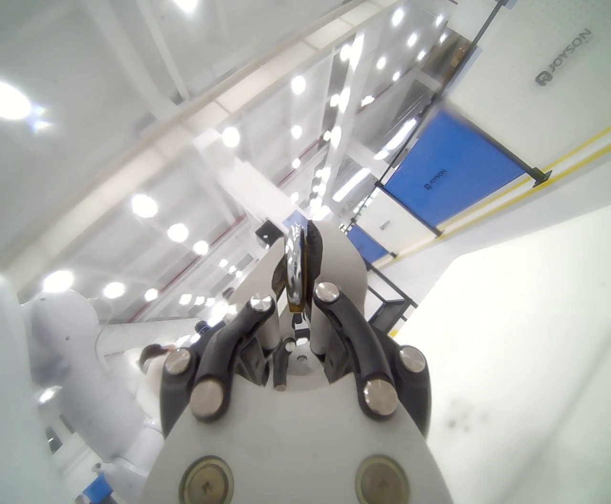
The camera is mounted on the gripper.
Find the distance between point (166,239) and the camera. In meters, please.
Roughly 3.935m
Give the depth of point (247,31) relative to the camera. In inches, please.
Roughly 99.4in
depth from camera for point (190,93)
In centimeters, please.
Roughly 263.7cm
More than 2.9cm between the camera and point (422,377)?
Yes
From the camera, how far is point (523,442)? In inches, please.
Roughly 7.6in
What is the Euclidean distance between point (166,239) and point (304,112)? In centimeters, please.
Roughly 336.9cm
